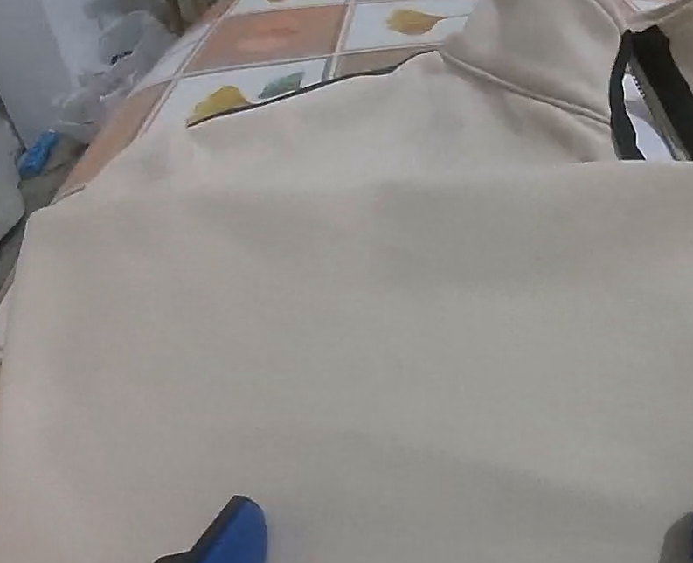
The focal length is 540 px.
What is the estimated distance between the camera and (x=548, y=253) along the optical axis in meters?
0.151

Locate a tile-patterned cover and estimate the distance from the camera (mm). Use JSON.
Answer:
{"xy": [303, 25], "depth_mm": 339}

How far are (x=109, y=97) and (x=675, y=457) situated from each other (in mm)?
1532

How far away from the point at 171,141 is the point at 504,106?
13.6 cm

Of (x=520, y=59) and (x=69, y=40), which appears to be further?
(x=69, y=40)

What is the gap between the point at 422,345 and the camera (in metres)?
0.139

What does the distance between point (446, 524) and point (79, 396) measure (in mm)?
111

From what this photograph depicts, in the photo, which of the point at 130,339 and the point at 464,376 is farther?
the point at 130,339

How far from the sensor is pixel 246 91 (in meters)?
0.281

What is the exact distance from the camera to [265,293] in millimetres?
162

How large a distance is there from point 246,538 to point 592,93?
0.625ft

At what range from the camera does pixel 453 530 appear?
10.5cm

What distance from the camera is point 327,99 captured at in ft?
0.733

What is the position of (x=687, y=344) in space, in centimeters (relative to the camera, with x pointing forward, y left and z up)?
(12.2, -8.9, -1.5)

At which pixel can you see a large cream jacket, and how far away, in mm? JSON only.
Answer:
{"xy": [478, 323], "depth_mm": 140}

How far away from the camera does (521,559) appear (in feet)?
0.318

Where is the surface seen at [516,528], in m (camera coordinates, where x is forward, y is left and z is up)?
(0.102, -0.035, -0.052)

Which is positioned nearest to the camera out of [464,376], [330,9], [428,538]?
[428,538]

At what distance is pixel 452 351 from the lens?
13.6 cm
